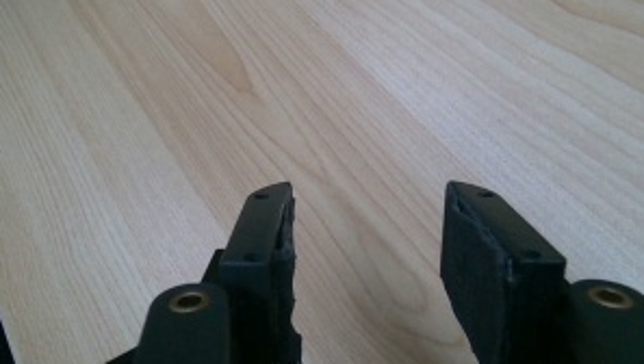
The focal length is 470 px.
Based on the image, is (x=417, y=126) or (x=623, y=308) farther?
(x=417, y=126)

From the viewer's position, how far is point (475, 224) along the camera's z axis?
0.261ft

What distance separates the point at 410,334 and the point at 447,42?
0.11 meters

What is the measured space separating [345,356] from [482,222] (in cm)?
7.2

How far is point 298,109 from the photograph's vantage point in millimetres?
176

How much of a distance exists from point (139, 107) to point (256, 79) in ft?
0.17

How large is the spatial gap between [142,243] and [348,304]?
3.03 inches

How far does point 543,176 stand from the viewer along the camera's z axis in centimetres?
14.4

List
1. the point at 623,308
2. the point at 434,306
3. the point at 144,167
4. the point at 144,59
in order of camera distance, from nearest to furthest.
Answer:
the point at 623,308 → the point at 434,306 → the point at 144,167 → the point at 144,59

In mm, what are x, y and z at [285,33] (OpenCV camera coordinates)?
(-15, -61, 195)

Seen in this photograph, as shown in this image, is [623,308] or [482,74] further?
[482,74]

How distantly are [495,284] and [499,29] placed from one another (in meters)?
0.13

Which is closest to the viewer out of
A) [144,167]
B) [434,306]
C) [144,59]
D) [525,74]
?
[434,306]

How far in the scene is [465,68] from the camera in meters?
0.17

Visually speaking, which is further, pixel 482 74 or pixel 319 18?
pixel 319 18

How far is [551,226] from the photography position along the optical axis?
13.7 cm

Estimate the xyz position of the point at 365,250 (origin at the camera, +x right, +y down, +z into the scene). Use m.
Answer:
(0.014, 0.021, 0.146)

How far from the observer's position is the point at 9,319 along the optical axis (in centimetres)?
16.5

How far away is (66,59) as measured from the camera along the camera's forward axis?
221 millimetres

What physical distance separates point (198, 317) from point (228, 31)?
16.4 centimetres

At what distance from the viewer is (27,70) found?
0.22 meters

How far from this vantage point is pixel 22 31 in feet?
0.78

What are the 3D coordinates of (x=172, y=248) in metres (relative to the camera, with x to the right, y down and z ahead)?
(-0.051, 0.023, 0.162)
